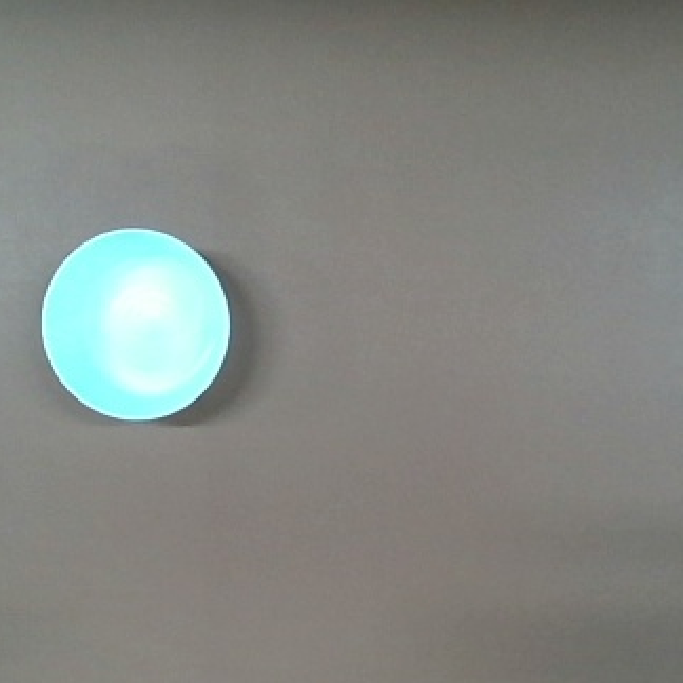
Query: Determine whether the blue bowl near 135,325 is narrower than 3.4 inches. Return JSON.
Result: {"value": false}
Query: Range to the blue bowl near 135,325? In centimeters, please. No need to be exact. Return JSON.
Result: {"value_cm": 55}
